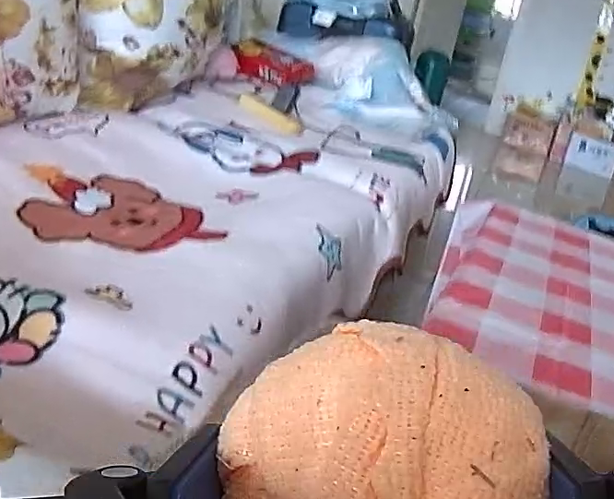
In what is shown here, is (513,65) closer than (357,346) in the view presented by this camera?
No

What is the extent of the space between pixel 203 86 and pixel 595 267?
1.137 meters

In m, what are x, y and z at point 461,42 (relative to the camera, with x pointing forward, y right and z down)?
(5.097, 1.176, -1.619)

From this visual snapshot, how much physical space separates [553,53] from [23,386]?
411.9 cm

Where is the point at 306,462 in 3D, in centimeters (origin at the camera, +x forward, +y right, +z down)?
(11.5, 0.0, 3.7)

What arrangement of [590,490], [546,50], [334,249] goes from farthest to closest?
1. [546,50]
2. [334,249]
3. [590,490]

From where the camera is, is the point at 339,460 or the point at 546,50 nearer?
the point at 339,460

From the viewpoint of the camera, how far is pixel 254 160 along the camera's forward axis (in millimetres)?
1245

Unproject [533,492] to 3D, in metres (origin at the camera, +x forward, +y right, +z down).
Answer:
(0.110, 0.039, 0.042)

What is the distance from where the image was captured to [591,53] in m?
3.912

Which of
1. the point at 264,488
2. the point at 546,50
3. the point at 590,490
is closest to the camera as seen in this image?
the point at 590,490

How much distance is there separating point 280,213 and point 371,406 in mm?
915

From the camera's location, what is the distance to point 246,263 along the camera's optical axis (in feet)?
2.782

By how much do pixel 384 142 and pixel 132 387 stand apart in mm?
1114

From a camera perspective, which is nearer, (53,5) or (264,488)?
(264,488)

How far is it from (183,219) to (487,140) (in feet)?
11.794

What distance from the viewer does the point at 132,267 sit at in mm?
785

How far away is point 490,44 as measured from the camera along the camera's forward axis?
5036 millimetres

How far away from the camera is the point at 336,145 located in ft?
4.812

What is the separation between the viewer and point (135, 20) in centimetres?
130.9

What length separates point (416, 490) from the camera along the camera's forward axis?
11.0 centimetres

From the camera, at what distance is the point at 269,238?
939 mm

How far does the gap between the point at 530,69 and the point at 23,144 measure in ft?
12.158
